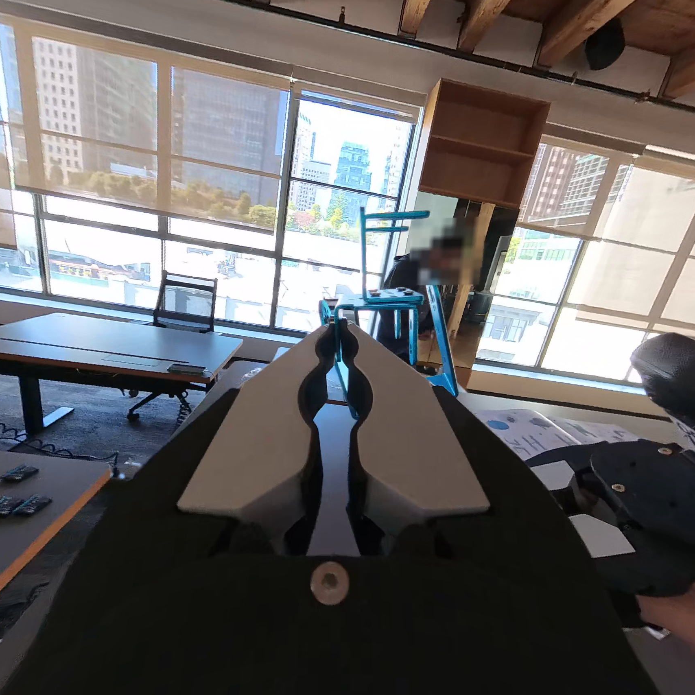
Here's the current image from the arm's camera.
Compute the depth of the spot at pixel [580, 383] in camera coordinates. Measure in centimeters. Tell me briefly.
The spot at pixel [580, 383] has a depth from the camera of 397.6 centimeters.
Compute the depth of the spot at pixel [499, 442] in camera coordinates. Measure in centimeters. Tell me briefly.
The spot at pixel [499, 442] has a depth from the camera of 7.8 centimeters.
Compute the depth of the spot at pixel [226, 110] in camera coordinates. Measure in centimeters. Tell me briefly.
The spot at pixel [226, 110] has a depth from the camera of 315.2 centimeters.
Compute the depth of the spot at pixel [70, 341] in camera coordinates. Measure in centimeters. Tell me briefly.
The spot at pixel [70, 341] has a depth from the camera of 171.0 centimeters.
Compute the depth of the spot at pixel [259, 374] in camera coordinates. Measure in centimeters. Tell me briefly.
The spot at pixel [259, 374] has a depth from the camera of 10.0 centimeters.
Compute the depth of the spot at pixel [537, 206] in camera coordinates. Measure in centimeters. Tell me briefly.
The spot at pixel [537, 206] has a depth from the camera of 354.4 centimeters.
